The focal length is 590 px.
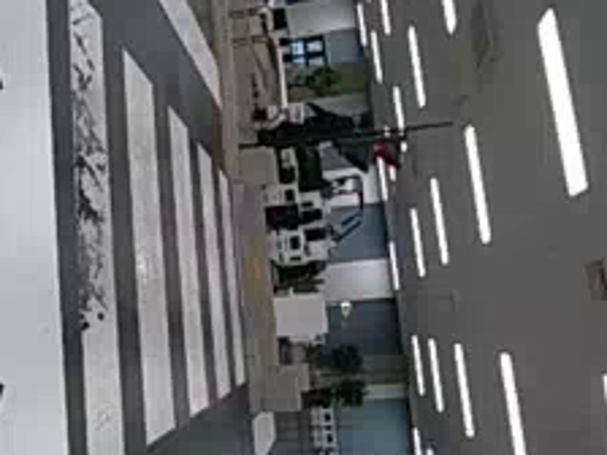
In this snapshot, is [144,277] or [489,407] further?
[489,407]

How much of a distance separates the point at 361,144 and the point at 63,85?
4.63 m

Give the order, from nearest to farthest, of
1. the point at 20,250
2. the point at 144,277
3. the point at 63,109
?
the point at 20,250
the point at 63,109
the point at 144,277

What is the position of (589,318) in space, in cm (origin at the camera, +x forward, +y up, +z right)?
(423.4, -60.6, 186.7)

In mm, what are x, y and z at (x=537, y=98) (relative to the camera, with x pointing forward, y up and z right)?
(4757, 969, 1731)

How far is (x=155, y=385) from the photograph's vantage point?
10.625 feet

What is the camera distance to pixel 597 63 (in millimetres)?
3751

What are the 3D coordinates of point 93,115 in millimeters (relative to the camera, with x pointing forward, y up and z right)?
(2746, 549, -1020)

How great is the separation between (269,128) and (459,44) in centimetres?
230.3

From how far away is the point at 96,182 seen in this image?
267.7 cm

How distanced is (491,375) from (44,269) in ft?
22.79

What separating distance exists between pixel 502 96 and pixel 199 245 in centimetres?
302.0

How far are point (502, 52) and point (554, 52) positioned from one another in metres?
1.25

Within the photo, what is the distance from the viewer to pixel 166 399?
3.41 metres

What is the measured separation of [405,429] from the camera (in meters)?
13.60

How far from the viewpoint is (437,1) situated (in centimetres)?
767.9

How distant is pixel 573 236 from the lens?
14.302ft

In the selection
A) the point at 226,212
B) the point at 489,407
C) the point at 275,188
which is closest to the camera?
the point at 226,212

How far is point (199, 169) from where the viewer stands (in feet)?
16.62

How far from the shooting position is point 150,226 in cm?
346.8

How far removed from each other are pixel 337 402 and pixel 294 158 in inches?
263.33

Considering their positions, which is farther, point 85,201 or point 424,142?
point 424,142

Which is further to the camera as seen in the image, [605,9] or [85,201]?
[605,9]
